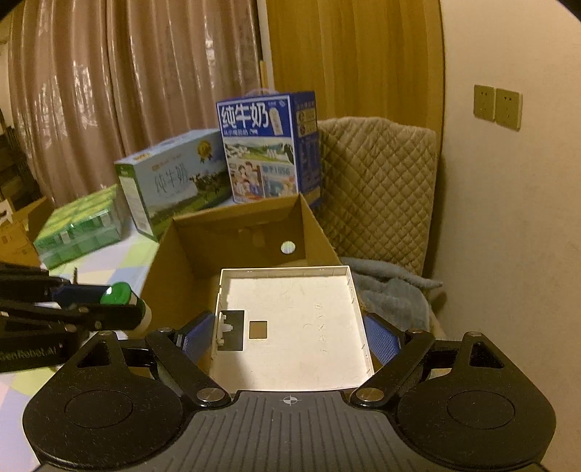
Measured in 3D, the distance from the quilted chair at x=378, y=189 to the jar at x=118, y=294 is 68.2 cm.
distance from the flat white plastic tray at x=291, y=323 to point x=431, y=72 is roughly 81.3 cm
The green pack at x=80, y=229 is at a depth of 54.8 cm.
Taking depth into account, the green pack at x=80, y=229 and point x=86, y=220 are 2.9 cm apart.
